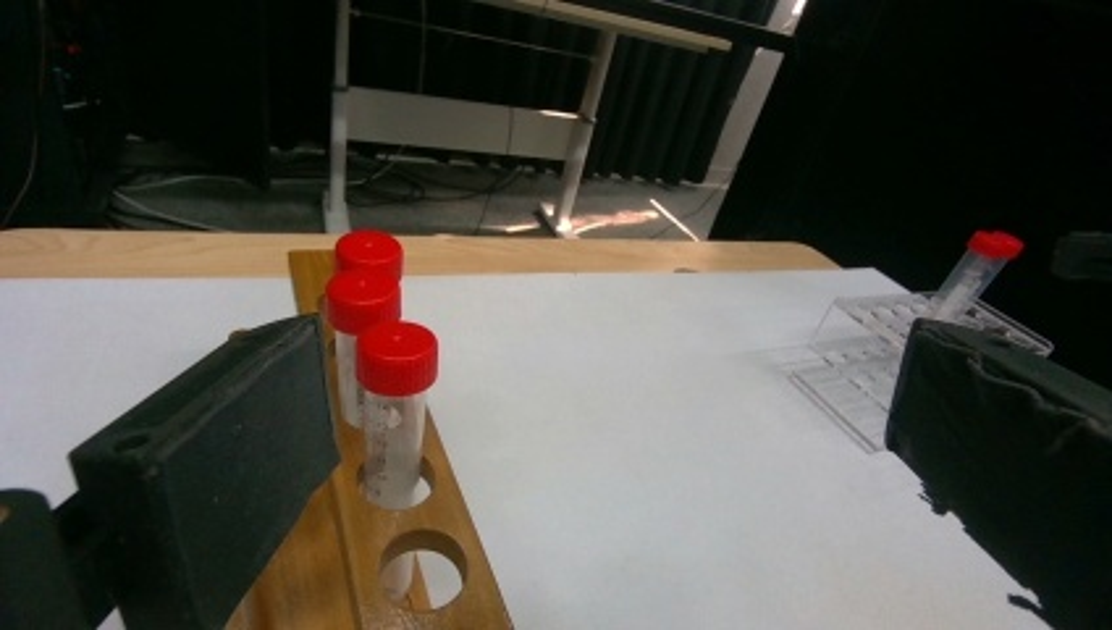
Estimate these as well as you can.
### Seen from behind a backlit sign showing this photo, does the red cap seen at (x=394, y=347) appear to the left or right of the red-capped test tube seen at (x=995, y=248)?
right

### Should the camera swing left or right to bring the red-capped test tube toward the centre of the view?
right

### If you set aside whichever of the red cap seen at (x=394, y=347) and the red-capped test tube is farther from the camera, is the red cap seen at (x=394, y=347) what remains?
yes

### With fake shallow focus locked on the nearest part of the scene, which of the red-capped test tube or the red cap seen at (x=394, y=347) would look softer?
the red-capped test tube

